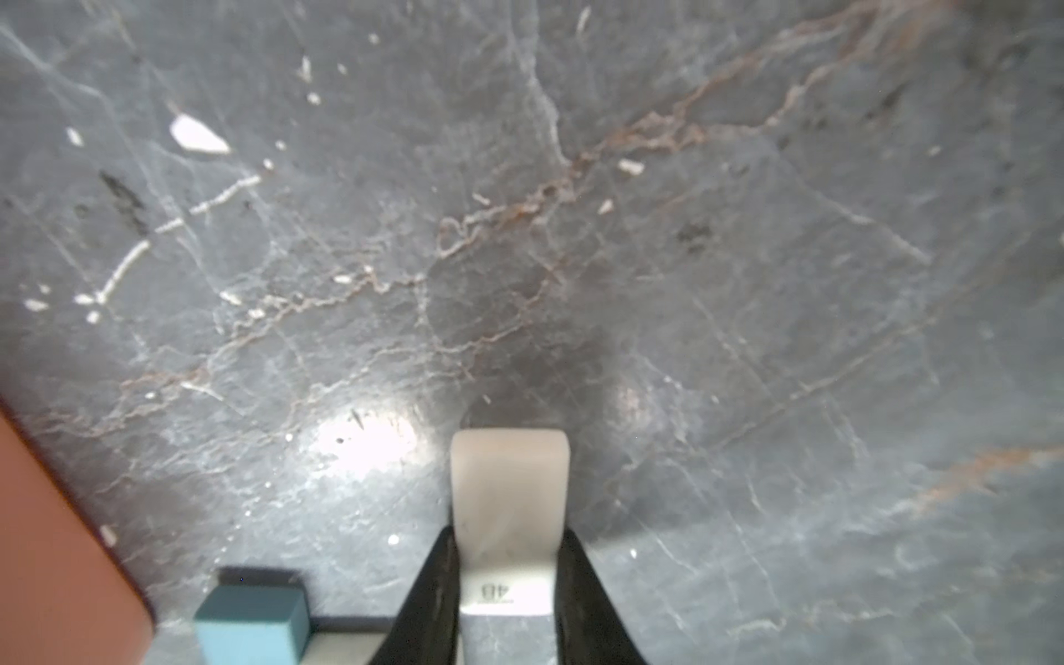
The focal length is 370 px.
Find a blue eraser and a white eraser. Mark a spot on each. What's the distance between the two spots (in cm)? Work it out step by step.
Blue eraser: pixel (252, 622), depth: about 9.7 cm
White eraser: pixel (507, 465), depth: about 8.6 cm
Gap in the image plane: about 7.8 cm
Depth gap = 9.7 - 8.6 = 1.1 cm
Total distance = sqrt(gap in the image plane^2 + depth gap^2) = sqrt(7.8^2 + 1.1^2) = 7.9 cm
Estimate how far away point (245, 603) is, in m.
0.100
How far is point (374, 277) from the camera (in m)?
0.075
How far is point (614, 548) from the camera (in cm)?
10.1
